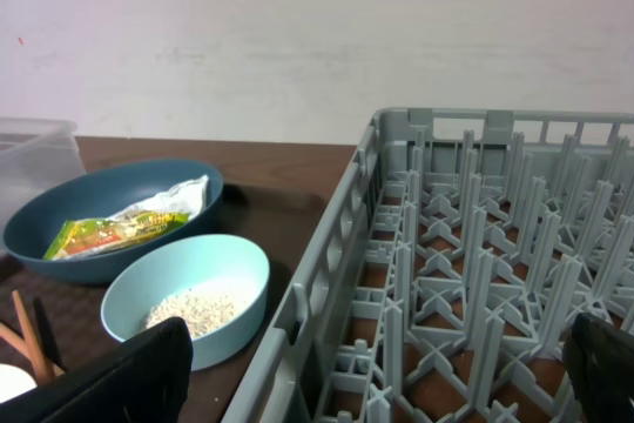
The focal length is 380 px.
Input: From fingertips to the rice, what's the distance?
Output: roughly 26.5 cm
